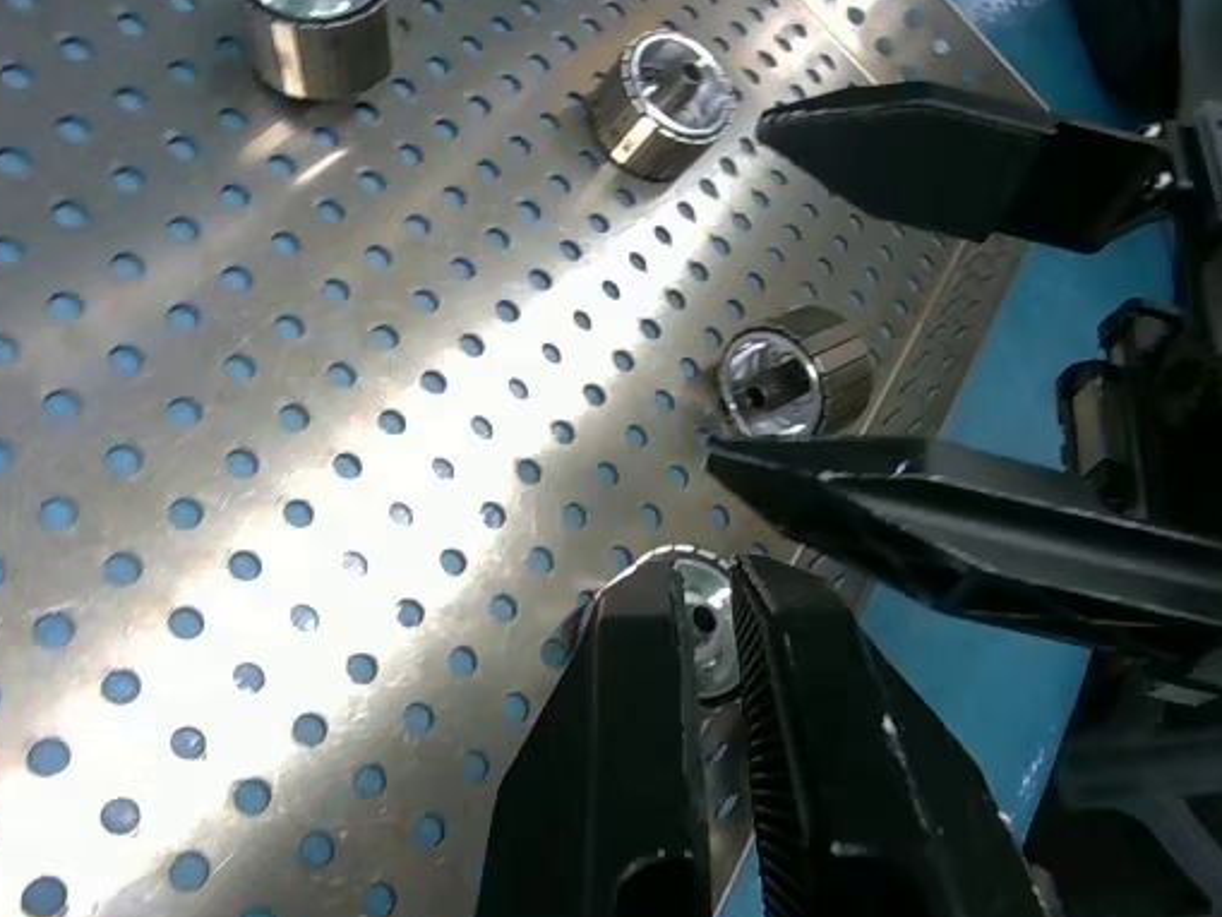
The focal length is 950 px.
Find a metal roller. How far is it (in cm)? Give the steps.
Location: (795, 375)
Endpoints: (718, 379), (869, 364)
Span in pixels = √((869 − 718)² + (379 − 364)²) = 152 px
Real span ≈ 3.9 cm
Depth = focal length × real span / span in pixels = 950 × 3.9 / 152 = 24.4 cm
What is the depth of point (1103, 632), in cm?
12.9
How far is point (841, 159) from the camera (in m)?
0.169
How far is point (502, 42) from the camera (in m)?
0.264
